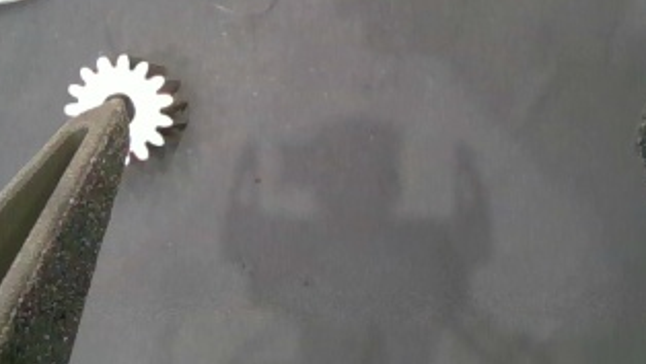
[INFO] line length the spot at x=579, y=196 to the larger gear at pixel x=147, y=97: 21.6 cm
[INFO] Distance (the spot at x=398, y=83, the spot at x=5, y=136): 20.0 cm
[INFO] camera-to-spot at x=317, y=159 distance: 33.3 cm
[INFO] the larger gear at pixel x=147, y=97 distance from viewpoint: 31.8 cm
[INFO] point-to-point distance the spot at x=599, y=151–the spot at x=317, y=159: 13.9 cm
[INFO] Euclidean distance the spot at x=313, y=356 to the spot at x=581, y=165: 16.4 cm
